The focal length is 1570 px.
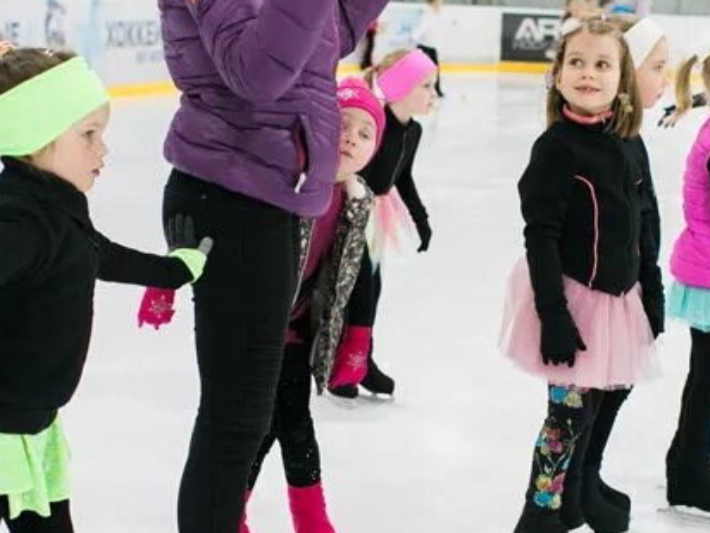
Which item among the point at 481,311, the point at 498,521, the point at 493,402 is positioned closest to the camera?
the point at 498,521

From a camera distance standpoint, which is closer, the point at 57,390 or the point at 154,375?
the point at 57,390

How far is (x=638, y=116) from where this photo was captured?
10.2 feet

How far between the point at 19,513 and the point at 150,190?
6747 mm

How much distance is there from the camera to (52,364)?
83.9 inches

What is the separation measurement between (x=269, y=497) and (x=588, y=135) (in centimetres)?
121

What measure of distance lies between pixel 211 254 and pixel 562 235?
980mm

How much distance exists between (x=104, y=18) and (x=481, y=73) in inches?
312

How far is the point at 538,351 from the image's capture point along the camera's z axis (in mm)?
3167

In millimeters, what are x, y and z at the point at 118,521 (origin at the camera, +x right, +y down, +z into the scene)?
(-519, 561, 3472)

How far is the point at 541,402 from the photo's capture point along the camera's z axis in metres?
4.65

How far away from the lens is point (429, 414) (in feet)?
14.7

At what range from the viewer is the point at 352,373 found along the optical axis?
3175mm

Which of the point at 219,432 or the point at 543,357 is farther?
the point at 543,357

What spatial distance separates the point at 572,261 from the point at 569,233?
0.06 metres

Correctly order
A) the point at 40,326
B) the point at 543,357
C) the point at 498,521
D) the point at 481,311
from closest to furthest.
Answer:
the point at 40,326, the point at 543,357, the point at 498,521, the point at 481,311

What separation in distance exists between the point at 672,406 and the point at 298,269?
2.48 meters

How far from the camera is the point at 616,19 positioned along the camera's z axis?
3.27m

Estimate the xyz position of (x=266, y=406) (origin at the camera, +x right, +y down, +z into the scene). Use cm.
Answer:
(-14, 22, 246)

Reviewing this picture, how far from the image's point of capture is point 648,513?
12.1ft

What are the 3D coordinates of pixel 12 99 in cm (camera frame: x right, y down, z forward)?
(-45, -22, 209)

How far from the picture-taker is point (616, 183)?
3.07 meters

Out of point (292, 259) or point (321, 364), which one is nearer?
point (292, 259)
